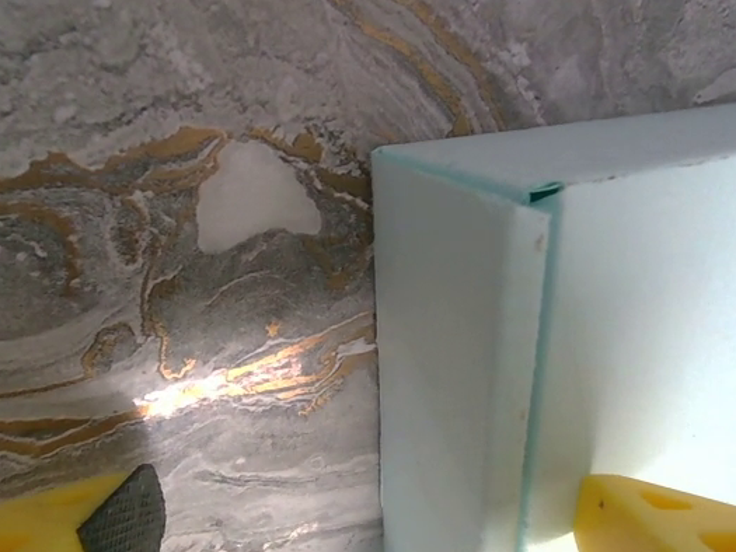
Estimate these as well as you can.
please estimate depth for the spot at pixel (x=403, y=6)
(in cm)
9.3
How far is the spot at pixel (x=471, y=521) from me, looking through this camera? (in cm)
8.9
Is the spot at pixel (x=360, y=453) farther from the camera than the spot at pixel (x=246, y=121), or is it the other way around?
spot at pixel (x=360, y=453)
From this vantage point, how far off is the spot at pixel (x=620, y=215)? (in cm)
7.5
In this picture, how far from the camera is the spot at pixel (x=136, y=226)? (in cm)
8.4
